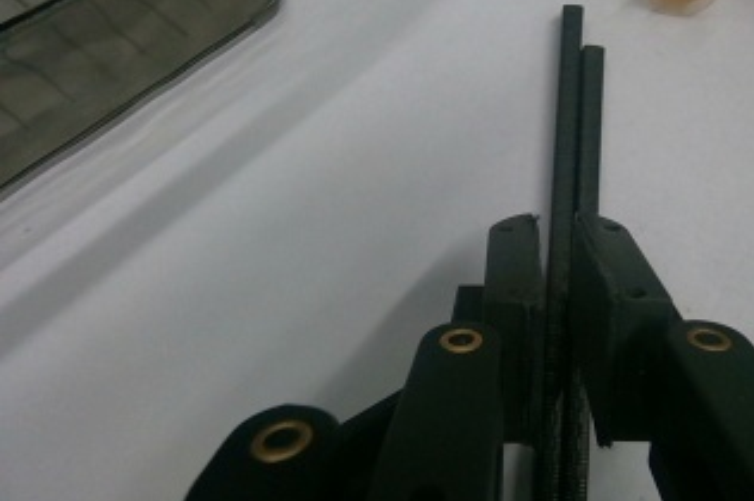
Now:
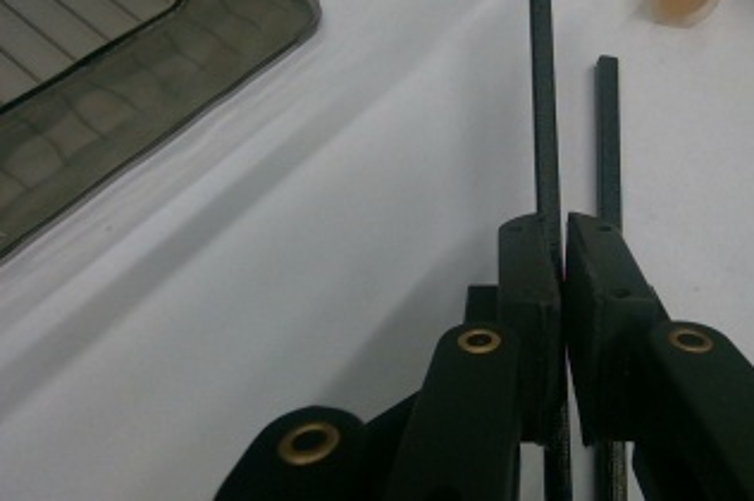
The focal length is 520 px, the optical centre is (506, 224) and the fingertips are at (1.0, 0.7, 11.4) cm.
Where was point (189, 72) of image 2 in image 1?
[127, 54]
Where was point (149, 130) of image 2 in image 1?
[76, 120]
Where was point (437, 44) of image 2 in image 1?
[411, 30]
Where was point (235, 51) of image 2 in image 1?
[181, 31]
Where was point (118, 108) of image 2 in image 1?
[43, 92]
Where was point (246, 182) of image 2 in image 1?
[191, 179]
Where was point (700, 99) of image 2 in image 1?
[699, 95]
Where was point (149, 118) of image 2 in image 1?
[77, 105]
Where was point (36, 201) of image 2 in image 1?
out of view
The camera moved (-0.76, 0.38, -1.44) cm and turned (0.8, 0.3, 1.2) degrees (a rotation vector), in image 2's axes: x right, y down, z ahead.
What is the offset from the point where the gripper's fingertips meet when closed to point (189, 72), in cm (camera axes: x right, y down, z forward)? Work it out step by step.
Same point in image 1: (127, 54)
Lens distortion: small
With the camera's turn undone = (127, 54) rotated by (-0.8, -0.3, -1.2) degrees = (121, 69)
Disparity in x = 121 - 189 = -68 px
Pixels from centre = 121 - 506 = -385 px
Depth = (focal length × move right - pixels from centre × move ahead) / disparity = (520 × (-0.76) - (-385) × (-1.44)) / (-68) = (-395.2 - 554.4) / (-68) = -949.6 / (-68) = 14.0 cm
Right of the camera = (x - centre x) × depth / focal length = (189 - 506) × 14.0 / 520 = -8.5 cm
Down from the camera = (y - centre y) × depth / focal length = (72 - 224) × 14.0 / 520 = -4.1 cm
From the fingertips = (right, down, depth) - fingertips = (-8.5, -4.1, 14.0) - (1.0, 0.7, 11.4) = (-9.5, -4.8, 2.6) cm
Between the fingers? no
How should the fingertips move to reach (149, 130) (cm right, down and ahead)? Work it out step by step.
Same point in image 1: (76, 120)
Lens distortion: small
With the camera's turn undone = (76, 120) rotated by (-0.8, -0.3, -1.2) degrees = (70, 136)
Disparity in x = 70 - 149 = -79 px
Pixels from centre = 70 - 506 = -436 px
Depth = (focal length × move right - pixels from centre × move ahead) / disparity = (520 × (-0.76) - (-436) × (-1.44)) / (-79) = (-395.2 - 627.84) / (-79) = -1023.04 / (-79) = 12.9 cm
Right of the camera ≈ -9.0 cm
Down from the camera ≈ -2.4 cm
From the fingertips = (right, down, depth) - fingertips = (-9.0, -2.4, 12.9) - (1.0, 0.7, 11.4) = (-10.0, -3.1, 1.5) cm
Between the fingers? no
